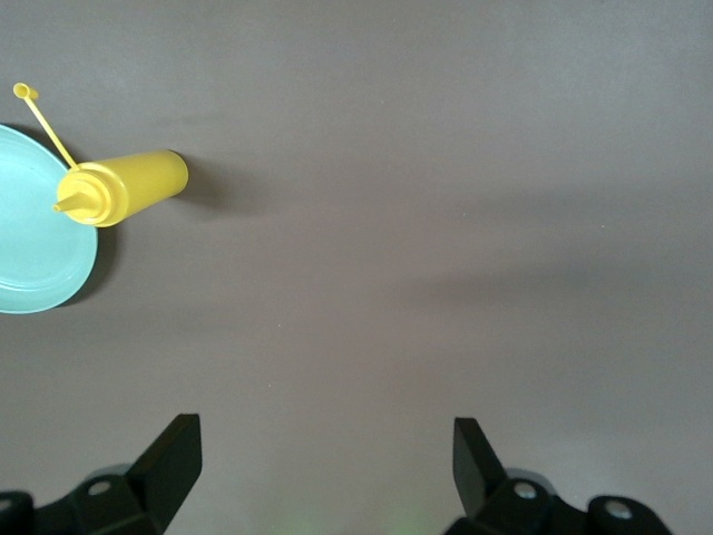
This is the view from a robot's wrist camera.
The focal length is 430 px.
- Where is the yellow squeeze bottle seen at (103, 192) vertically relative to where my hand is pointing, in the wrist camera image? A rough figure will do.
- up by 98 mm
- Going 240 mm along the direction the fingers point: short of the yellow squeeze bottle seen at (103, 192) still?
- nope
- What horizontal-and-vertical displacement aligns the gripper with the mint green plate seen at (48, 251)? A rough figure will do.
- left by 322 mm, up by 45 mm
- side-to-side offset of the yellow squeeze bottle seen at (103, 192) from fingertips
A rough figure will do.
- left by 171 mm
- How far in the gripper's pointing direction does the mint green plate lie beyond the fingertips? A rough figure will do.
- ~307 mm
